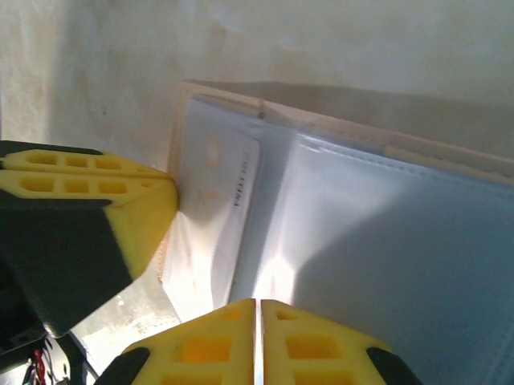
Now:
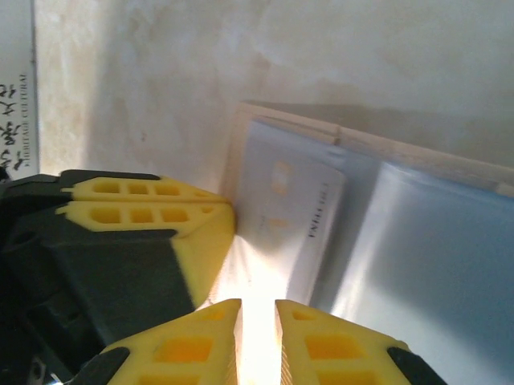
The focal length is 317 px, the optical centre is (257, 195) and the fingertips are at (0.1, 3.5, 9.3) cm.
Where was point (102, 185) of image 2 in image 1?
[38, 157]
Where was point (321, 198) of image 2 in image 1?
[243, 168]
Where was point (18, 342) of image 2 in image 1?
out of view
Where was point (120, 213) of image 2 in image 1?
[53, 183]
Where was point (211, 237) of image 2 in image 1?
[150, 210]
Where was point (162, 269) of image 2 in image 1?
[96, 239]
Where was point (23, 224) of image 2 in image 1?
out of view
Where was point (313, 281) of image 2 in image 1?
[238, 248]
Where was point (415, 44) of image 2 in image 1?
[364, 8]
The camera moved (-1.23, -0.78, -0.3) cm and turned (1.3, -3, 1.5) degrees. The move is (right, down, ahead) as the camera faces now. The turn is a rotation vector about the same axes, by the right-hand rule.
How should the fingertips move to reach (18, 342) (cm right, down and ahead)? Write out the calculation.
Match in image 1: out of view, so can't triangulate
Depth by eye ≈ 9.7 cm
Right of the camera ≈ -7.4 cm
Down from the camera ≈ 4.6 cm
Offset = (right, down, depth) − fingertips = (-7.4, 4.6, 9.7) − (0.1, 3.5, 9.3) = (-7.5, 1.1, 0.4) cm
Would the fingertips close on that exact spot? no
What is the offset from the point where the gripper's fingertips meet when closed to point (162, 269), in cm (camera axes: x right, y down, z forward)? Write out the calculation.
Match in image 1: (96, 239)
Lens distortion: small
With the camera's turn undone = (96, 239) rotated by (-1.3, 3, -1.5) degrees = (117, 249)
Disparity in x = 117 − 162 = -45 px
Pixels from centre = 117 − 257 = -140 px
Depth = (focal length × move right − pixels from centre × move ahead) / disparity = (317 × (-1.23) − (-140) × (-0.3)) / (-45) = (-389.91 − 42) / (-45) = -431.91 / (-45) = 9.6 cm
Right of the camera = (x − centre x) × depth / focal length = (162 − 257) × 9.6 / 317 = -2.9 cm
Down from the camera = (y − centre y) × depth / focal length = (269 − 195) × 9.6 / 317 = 2.2 cm
Offset = (right, down, depth) − fingertips = (-2.9, 2.2, 9.6) − (0.1, 3.5, 9.3) = (-3.0, -1.3, 0.3) cm
Would the fingertips close on that exact spot? maybe
